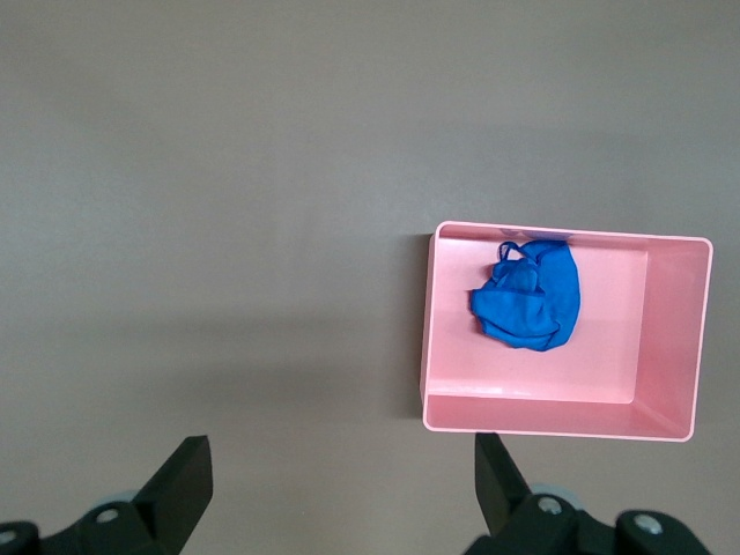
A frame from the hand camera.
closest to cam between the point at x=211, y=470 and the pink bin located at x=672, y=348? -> the point at x=211, y=470
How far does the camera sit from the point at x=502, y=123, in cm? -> approximately 59.6 centimetres
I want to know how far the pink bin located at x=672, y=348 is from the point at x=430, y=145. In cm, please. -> approximately 40.6 centimetres
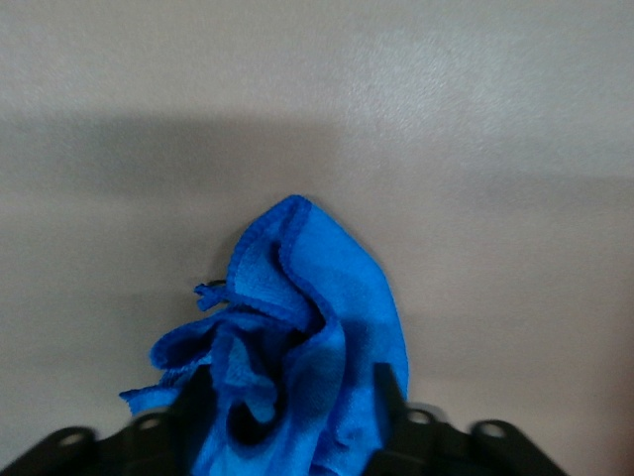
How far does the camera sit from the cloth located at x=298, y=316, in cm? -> approximately 15.3 centimetres
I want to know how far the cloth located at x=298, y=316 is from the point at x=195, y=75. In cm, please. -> approximately 10.5 centimetres
